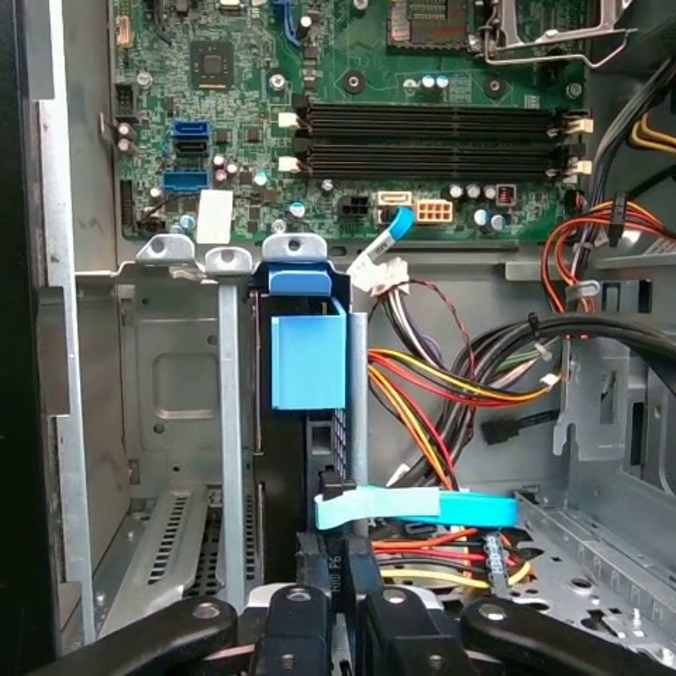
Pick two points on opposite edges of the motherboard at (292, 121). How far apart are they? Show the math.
Real size ≈ 23.1 cm
Endpoints: (116, 121), (585, 121)
Size in pixels = 585 − 116 = 469 px
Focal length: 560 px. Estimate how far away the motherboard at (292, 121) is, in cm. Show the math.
Distance = focal length × real size ÷ size in pixels = 560 × 23.1 ÷ 469 = 27.6 cm
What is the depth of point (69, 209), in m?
0.133
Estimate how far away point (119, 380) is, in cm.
29.0
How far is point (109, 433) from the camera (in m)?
0.262
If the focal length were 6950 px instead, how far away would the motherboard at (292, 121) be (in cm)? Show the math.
Distance = focal length × real size ÷ size in pixels = 6950 × 23.1 ÷ 469 = 342.3 cm
